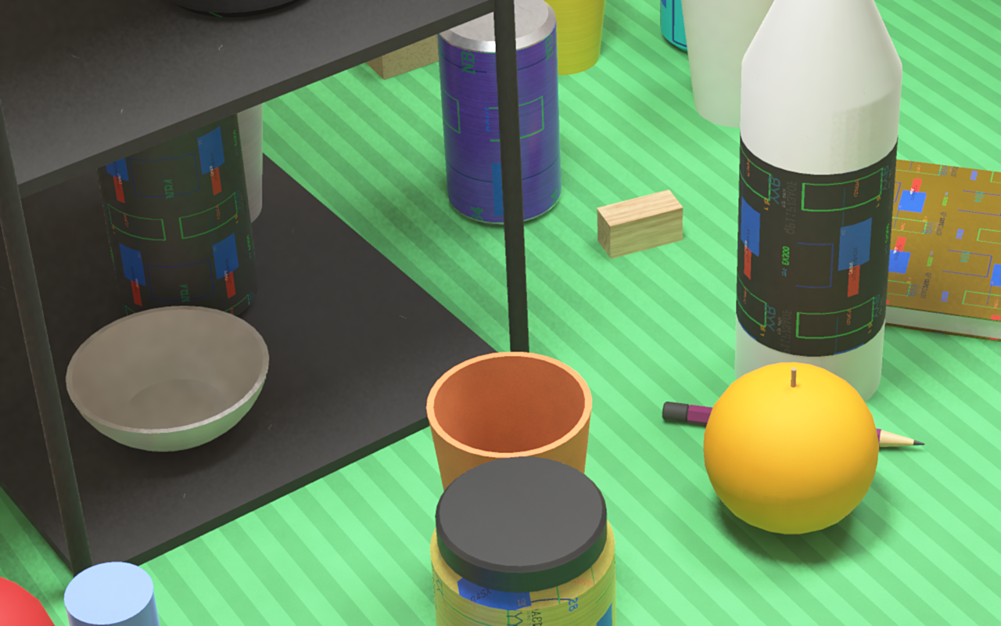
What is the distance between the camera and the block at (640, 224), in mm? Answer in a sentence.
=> From the viewpoint of this photo, the block at (640, 224) is 1334 millimeters away.
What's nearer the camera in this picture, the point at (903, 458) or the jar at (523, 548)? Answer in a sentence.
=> For the point at (903, 458) versus the jar at (523, 548), closer to the camera is the jar at (523, 548).
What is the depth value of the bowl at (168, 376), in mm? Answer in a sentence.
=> The bowl at (168, 376) appears at a camera distance of 1254 millimeters.
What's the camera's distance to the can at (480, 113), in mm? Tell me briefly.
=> The camera depth at the can at (480, 113) is 1321 millimeters.
